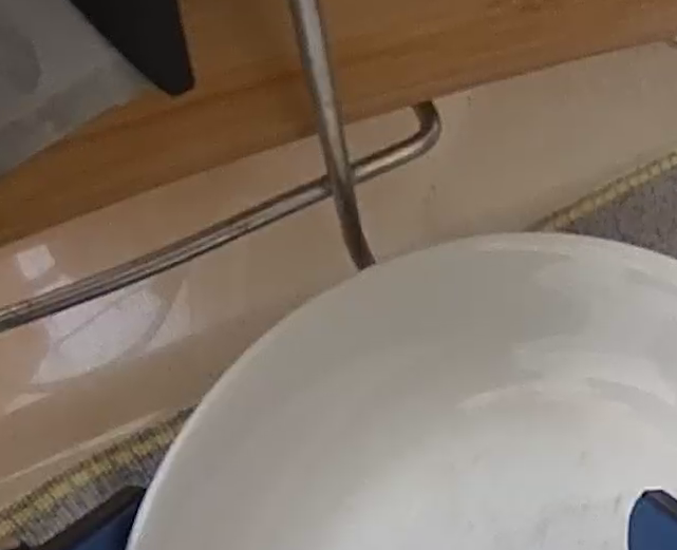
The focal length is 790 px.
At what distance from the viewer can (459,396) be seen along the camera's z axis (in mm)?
158

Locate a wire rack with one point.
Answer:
[6, 24]

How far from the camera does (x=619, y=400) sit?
0.16 m

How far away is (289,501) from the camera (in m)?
0.14

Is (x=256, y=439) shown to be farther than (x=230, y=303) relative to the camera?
No

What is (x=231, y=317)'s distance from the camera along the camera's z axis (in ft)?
0.58

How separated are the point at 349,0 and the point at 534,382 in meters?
0.09

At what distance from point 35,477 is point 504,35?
131 millimetres

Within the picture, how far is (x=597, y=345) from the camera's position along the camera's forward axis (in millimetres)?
161

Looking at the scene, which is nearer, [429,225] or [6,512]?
[6,512]

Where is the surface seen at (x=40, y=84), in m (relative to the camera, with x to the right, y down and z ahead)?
(-0.041, -0.026, 0.102)

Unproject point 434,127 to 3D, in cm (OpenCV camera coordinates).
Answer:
(1.9, -3.0, 15.9)

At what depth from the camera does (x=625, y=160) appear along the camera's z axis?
220 millimetres

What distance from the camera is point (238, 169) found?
197 millimetres

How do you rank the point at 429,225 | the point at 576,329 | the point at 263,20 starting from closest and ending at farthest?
the point at 263,20, the point at 576,329, the point at 429,225

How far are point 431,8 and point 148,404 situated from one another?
9.9cm

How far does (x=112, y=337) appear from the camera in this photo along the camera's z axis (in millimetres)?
171

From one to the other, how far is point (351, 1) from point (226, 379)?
6.8 centimetres
